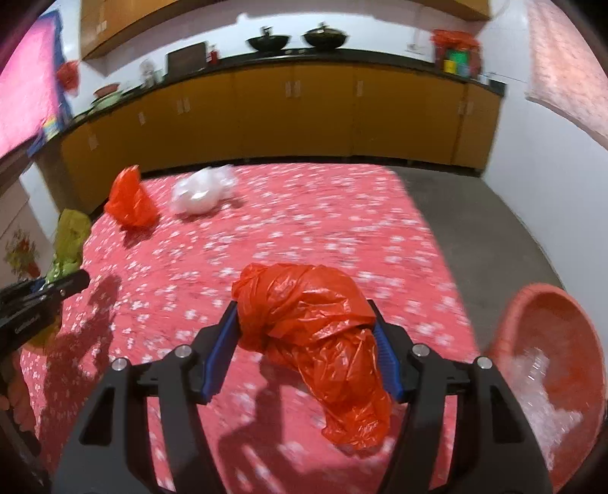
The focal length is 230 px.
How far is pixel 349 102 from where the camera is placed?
4.060ft

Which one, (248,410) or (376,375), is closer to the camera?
(376,375)

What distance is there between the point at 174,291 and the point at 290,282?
159mm

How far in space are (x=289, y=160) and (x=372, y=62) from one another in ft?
2.965

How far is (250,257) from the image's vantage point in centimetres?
23.4

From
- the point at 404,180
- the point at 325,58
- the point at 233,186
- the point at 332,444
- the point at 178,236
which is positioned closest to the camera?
the point at 332,444

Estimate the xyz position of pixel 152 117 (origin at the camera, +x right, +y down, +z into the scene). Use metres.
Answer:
(-1.118, -0.971, 1.263)

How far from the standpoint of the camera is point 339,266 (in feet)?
0.719

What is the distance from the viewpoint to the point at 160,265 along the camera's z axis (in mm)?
228

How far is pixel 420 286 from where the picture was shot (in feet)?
0.643

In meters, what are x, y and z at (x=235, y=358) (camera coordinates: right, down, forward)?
(-0.051, 0.083, 0.155)

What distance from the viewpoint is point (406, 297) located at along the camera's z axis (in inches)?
7.42

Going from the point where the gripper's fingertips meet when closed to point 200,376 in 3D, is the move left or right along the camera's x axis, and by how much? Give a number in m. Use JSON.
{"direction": "left", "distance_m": 0.035}

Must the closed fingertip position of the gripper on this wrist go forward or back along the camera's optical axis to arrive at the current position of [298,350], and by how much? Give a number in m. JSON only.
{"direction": "back", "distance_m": 0.036}

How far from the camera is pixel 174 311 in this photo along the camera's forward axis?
18.5 centimetres

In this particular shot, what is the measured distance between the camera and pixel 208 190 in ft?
0.902

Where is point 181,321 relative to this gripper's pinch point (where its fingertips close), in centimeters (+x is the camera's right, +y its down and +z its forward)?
(-10.8, 2.8, 4.9)

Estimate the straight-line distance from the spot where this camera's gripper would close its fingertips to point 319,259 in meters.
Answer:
0.102

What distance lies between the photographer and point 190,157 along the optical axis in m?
1.527

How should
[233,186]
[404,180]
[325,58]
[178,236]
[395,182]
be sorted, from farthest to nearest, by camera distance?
1. [404,180]
2. [325,58]
3. [395,182]
4. [233,186]
5. [178,236]

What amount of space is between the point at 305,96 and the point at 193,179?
128.8 cm

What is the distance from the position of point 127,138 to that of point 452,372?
2.191 meters

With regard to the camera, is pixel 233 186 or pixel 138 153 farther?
pixel 138 153

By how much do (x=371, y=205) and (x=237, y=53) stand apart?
2002mm

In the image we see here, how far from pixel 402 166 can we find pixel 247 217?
1588 millimetres

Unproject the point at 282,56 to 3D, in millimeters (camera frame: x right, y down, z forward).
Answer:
(-126, -1157, 1052)
